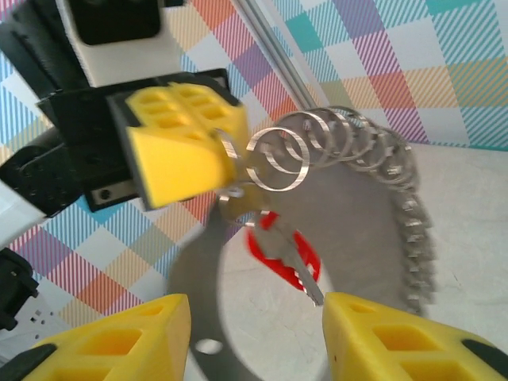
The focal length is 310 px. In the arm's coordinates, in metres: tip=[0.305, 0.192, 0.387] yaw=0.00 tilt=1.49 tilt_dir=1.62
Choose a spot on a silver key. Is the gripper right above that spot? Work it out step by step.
Silver key: at (278, 245)
Spot straight below the gripper: below the image
Offset right in the image ≈ 0.005 m
Offset up in the image ≈ 0.037 m
Image right, in the arm's axes = (cos(yaw), sin(yaw)) = (cos(0.00), sin(0.00)) = (1.000, 0.000)
Image up, in the arm's axes = (-sin(yaw), cos(yaw)) = (0.000, 1.000)
Move = offset right × image right + offset up × image up = 0.005 × (1.000, 0.000) + 0.037 × (0.000, 1.000) = (0.005, 0.037) m
Target = tip + move = (0.305, 0.192) + (0.005, 0.037) = (0.310, 0.229) m
Length of the move = √(0.005² + 0.037²) = 0.037 m
Lined up (within 0.02 m)? 0.037 ≥ 0.02, so no
